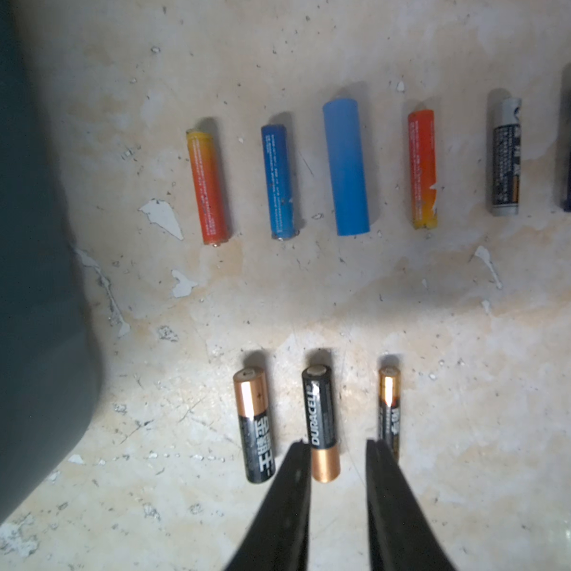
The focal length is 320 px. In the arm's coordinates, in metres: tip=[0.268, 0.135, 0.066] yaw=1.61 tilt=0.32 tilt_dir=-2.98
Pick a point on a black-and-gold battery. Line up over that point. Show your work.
Black-and-gold battery: at (316, 375)
Going straight down, the gripper lands at: (329, 385)
Error right in the picture ≈ -0.005 m
Error up in the picture ≈ 0.004 m
Picture right, in the arm's axes = (cos(yaw), sin(yaw)) = (cos(1.61), sin(1.61)) = (-0.039, 0.999)
Picture up, in the arm's axes = (-sin(yaw), cos(yaw)) = (-0.999, -0.039)
Move = error right × picture right + error up × picture up = -0.005 × (-0.039, 0.999) + 0.004 × (-0.999, -0.039) = (-0.004, -0.005) m
Target = tip + move = (0.268, 0.135) + (-0.004, -0.005) = (0.264, 0.130) m
Distance to move = √((-0.004)² + (-0.005)²) = 0.006 m
Lined up to begin with (within 0.02 m)? 0.006 < 0.02, so yes
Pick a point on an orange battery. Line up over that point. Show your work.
Orange battery: at (200, 145)
Going straight down, the gripper lands at: (329, 385)
Error right in the picture ≈ -0.051 m
Error up in the picture ≈ 0.093 m
Picture right, in the arm's axes = (cos(yaw), sin(yaw)) = (cos(1.61), sin(1.61)) = (-0.039, 0.999)
Picture up, in the arm's axes = (-sin(yaw), cos(yaw)) = (-0.999, -0.039)
Move = error right × picture right + error up × picture up = -0.051 × (-0.039, 0.999) + 0.093 × (-0.999, -0.039) = (-0.091, -0.055) m
Target = tip + move = (0.268, 0.135) + (-0.091, -0.055) = (0.177, 0.080) m
Distance to move = √((-0.091)² + (-0.055)²) = 0.106 m
Lined up to begin with (within 0.02 m)? 0.106 ≥ 0.02, so no
